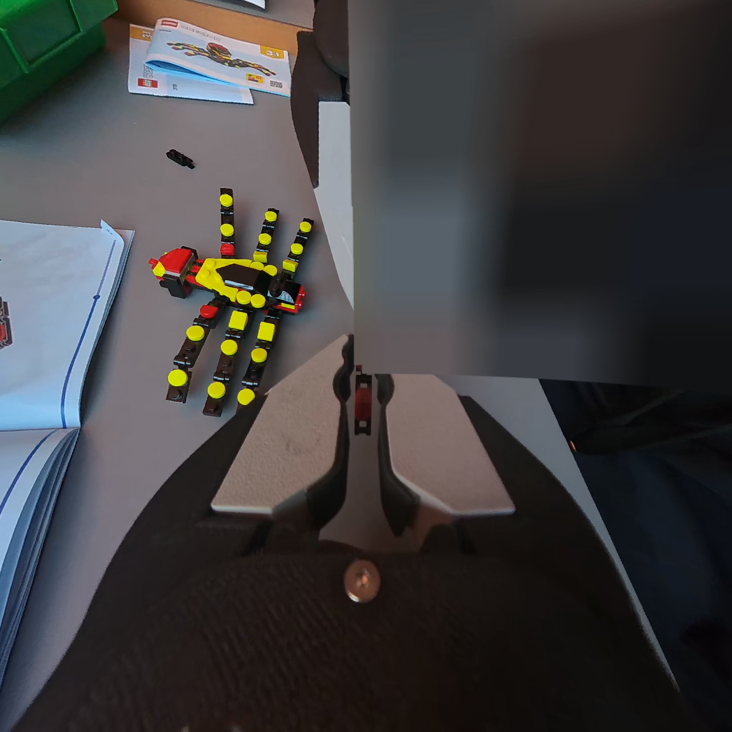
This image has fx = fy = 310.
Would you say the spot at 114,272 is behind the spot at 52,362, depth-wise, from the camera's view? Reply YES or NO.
YES
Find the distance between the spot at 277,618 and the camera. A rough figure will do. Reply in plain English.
Judging by eye, the spot at 277,618 is 5 cm from the camera.
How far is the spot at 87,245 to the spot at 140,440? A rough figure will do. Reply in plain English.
As the crow flies, the spot at 87,245 to the spot at 140,440 is 13 cm.
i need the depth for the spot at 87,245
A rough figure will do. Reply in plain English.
In camera coordinates, the spot at 87,245 has a depth of 19 cm.
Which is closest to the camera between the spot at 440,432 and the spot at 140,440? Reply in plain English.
From the camera's viewpoint, the closer of the spot at 440,432 and the spot at 140,440 is the spot at 440,432.
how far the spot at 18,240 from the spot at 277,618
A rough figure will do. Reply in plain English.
The actual distance between the spot at 18,240 and the spot at 277,618 is close to 26 cm.
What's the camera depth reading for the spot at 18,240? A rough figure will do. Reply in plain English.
The camera depth at the spot at 18,240 is 18 cm.
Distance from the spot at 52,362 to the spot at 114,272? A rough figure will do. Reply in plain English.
The spot at 114,272 and the spot at 52,362 sit about 6 cm from each other.
